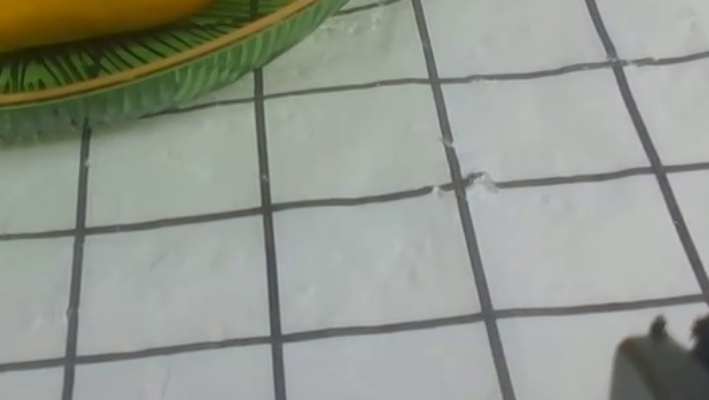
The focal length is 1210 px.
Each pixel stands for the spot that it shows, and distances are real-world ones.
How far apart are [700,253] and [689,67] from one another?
0.211ft

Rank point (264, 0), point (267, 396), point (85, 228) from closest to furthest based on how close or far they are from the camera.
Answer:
point (267, 396)
point (85, 228)
point (264, 0)

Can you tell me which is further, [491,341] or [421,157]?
[421,157]

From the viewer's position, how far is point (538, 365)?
0.27 metres

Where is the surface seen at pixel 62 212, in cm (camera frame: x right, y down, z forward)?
(-7.5, 0.4, 30.9)

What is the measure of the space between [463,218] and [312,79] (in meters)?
0.07

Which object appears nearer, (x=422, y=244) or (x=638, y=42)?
(x=422, y=244)

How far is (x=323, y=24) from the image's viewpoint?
0.35 m

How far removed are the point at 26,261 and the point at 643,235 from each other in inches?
5.86

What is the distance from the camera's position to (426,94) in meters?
0.33

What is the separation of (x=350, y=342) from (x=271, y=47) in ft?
0.27

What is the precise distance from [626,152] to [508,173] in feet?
0.10

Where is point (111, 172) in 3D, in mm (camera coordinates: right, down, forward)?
(-64, -7, 318)

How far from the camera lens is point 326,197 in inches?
12.10

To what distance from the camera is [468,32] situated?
0.35m

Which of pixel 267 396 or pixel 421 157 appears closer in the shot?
pixel 267 396

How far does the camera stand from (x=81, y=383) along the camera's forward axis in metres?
0.27

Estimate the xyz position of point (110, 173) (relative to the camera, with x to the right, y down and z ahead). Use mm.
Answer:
(-64, -7, 317)

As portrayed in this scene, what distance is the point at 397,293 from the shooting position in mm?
285

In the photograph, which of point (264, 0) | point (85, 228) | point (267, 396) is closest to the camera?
point (267, 396)

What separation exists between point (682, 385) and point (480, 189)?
0.668 ft

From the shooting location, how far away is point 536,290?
0.929 feet

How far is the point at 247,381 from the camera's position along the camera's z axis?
0.887 ft
